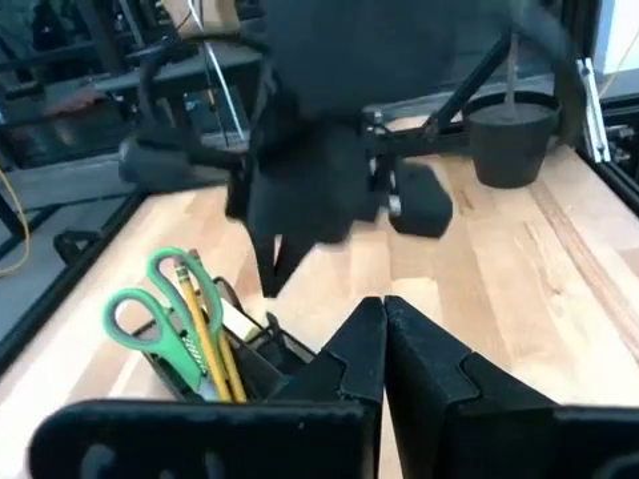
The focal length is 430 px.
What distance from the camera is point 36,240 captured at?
2.787m

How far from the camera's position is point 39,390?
1.506ft

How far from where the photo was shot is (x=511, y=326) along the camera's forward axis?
394 mm

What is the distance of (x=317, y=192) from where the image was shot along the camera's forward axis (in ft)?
0.654

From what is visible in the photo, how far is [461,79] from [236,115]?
58.5 centimetres

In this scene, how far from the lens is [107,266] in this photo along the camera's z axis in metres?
0.636

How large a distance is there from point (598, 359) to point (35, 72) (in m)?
4.065

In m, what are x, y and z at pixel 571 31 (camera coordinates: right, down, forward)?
(0.357, -0.295, 0.594)

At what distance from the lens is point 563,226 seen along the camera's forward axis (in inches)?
19.42

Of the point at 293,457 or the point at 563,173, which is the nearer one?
the point at 293,457

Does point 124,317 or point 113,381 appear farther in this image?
point 124,317

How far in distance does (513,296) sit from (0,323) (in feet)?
7.943

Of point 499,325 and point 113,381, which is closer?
point 499,325

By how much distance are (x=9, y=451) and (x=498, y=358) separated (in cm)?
45.0

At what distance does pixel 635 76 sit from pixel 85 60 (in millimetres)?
3953

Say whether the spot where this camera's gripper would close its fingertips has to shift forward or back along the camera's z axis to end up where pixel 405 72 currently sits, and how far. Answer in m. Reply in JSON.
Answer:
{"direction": "forward", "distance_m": 0.035}

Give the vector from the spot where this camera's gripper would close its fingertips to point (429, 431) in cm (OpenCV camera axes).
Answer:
(0.2, 0.9, -4.6)

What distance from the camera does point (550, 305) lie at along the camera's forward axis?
1.322 ft

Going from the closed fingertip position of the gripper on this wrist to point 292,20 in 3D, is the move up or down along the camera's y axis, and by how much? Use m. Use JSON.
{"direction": "up", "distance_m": 0.092}

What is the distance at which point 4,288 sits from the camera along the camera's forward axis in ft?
7.756

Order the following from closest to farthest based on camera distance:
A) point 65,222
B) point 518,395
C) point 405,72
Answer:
point 518,395 → point 405,72 → point 65,222

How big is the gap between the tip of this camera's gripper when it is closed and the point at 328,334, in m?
0.336

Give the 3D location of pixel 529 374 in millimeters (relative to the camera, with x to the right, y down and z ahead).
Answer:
(175, 113, 350)

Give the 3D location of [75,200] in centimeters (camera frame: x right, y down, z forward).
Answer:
(-179.2, -28.9, 322.0)

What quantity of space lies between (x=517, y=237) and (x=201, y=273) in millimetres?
365

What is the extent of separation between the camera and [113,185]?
328.9 cm

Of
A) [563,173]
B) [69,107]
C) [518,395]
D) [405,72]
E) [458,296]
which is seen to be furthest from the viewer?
[69,107]
